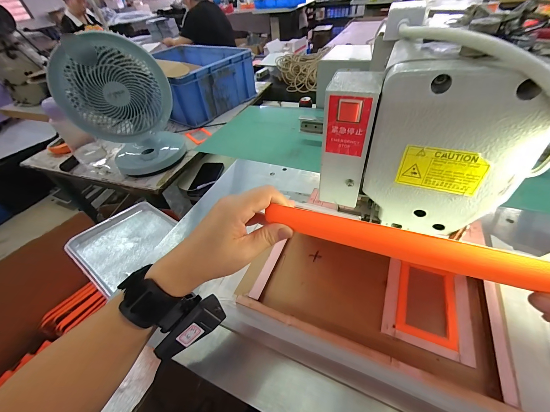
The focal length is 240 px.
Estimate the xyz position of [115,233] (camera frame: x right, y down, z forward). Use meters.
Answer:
(-0.352, 0.060, 0.531)

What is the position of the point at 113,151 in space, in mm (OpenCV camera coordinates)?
(-501, -170, 743)

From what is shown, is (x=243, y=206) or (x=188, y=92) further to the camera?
(x=188, y=92)

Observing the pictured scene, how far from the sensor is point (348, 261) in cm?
35.3

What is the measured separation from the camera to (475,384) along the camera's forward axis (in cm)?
23.9

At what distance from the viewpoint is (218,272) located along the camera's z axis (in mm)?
225

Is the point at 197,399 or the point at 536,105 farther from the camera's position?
the point at 197,399

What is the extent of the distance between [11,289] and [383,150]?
831mm

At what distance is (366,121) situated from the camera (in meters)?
0.203

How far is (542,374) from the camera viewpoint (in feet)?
0.784

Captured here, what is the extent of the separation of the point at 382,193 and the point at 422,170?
0.042m

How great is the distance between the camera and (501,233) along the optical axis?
370mm

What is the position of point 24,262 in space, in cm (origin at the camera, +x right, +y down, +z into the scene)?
(-57.9, 13.1, 55.6)

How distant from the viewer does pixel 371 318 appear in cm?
29.6

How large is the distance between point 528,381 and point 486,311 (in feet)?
0.217

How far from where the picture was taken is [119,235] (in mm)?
525

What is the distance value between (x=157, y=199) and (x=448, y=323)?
0.687 m

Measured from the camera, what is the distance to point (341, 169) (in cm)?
24.8

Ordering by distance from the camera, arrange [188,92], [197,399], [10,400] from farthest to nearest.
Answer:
[188,92] → [197,399] → [10,400]

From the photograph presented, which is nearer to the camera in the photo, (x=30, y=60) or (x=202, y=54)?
(x=202, y=54)

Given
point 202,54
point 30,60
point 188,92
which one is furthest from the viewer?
point 30,60

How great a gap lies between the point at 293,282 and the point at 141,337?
0.190 m

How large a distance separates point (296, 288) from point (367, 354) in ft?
0.367
